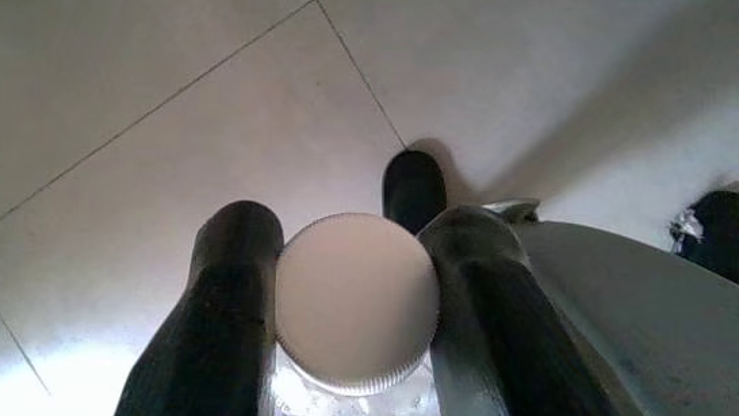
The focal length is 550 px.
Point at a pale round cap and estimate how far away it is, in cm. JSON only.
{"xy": [355, 277], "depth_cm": 8.7}
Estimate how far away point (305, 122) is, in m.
0.63
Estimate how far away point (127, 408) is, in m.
0.06
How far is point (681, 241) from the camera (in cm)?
60.1
